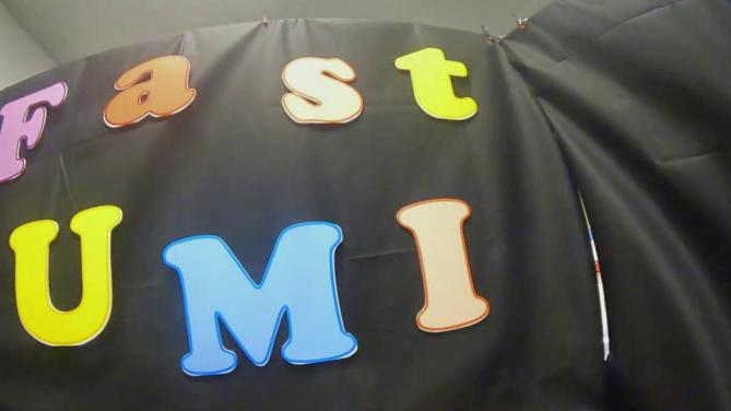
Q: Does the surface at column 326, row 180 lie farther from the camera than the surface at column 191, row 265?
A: Yes
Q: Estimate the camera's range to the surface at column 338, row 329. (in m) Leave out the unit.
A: 0.612
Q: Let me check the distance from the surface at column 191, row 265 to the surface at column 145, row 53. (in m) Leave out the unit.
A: 0.683
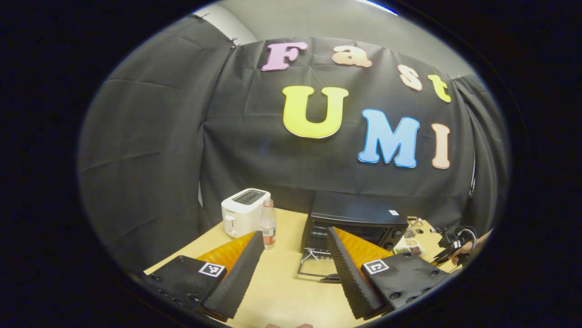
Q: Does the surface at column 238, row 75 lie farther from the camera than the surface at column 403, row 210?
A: Yes
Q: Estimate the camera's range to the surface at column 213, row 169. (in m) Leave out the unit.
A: 0.843
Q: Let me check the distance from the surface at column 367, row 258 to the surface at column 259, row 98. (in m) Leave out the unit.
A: 0.896
